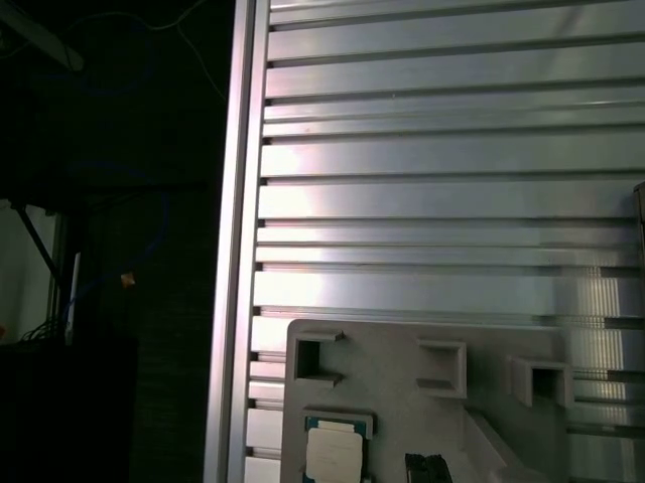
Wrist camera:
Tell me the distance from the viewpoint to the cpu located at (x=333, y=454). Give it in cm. Somewhere near 31.3cm.
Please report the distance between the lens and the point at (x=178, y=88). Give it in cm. Roughly 129.5cm from the viewpoint.
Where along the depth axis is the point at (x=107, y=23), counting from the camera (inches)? Looks like 53.0in.
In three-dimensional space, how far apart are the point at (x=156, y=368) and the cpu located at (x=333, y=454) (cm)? The distance is about 105.9cm.
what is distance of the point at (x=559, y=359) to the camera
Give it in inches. It's about 12.4in away.
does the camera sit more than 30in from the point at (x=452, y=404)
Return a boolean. False
